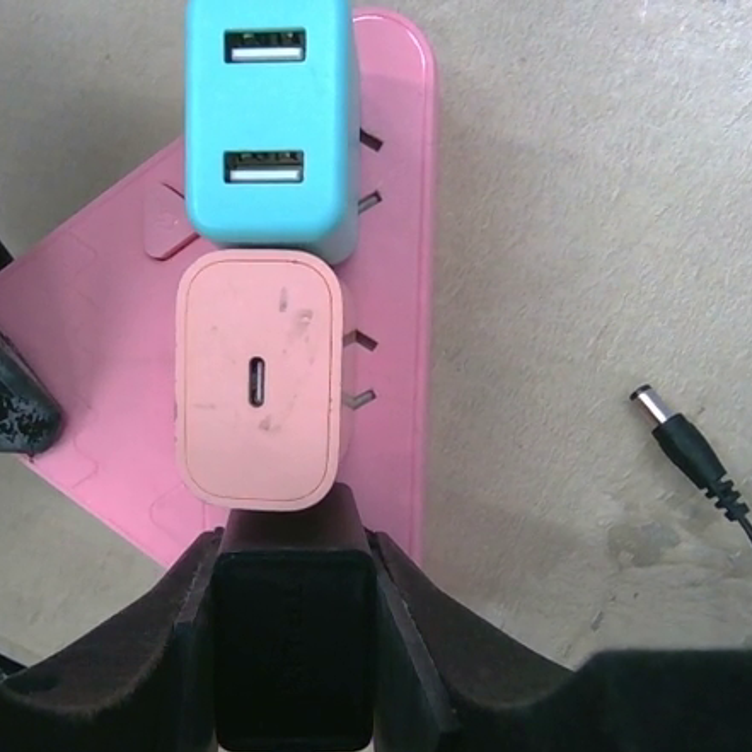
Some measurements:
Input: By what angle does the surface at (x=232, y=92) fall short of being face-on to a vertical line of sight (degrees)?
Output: around 12 deg
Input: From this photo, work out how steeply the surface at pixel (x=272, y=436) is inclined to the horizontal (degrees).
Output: around 11 deg
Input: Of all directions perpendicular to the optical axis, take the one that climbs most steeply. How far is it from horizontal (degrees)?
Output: around 12 deg
